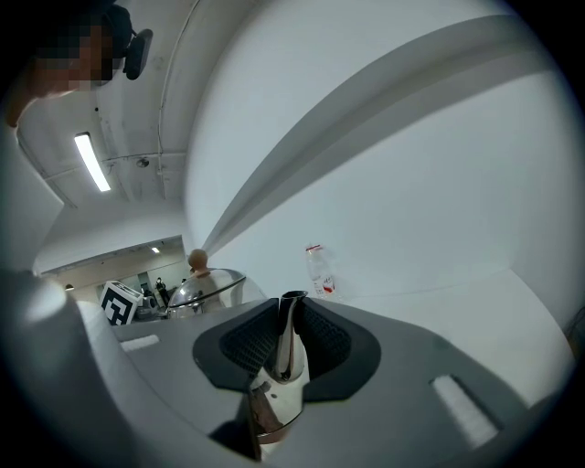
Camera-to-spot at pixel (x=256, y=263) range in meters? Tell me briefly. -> Maybe 1.076 m.
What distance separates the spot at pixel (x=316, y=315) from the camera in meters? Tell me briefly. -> 0.081 m.
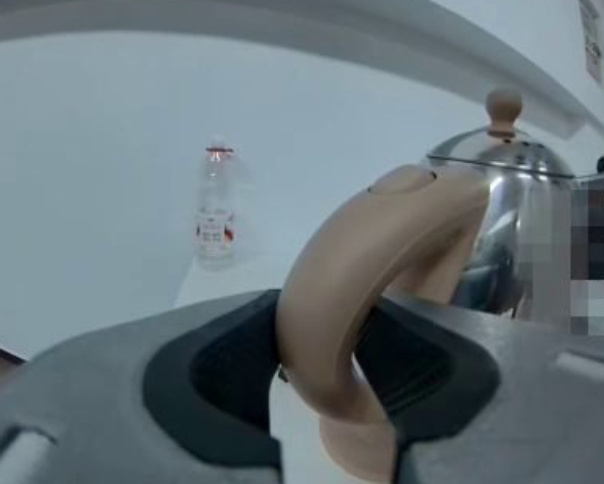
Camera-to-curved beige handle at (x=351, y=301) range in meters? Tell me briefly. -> Maybe 0.094 m.
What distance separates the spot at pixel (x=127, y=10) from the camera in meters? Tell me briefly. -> 0.330 m.
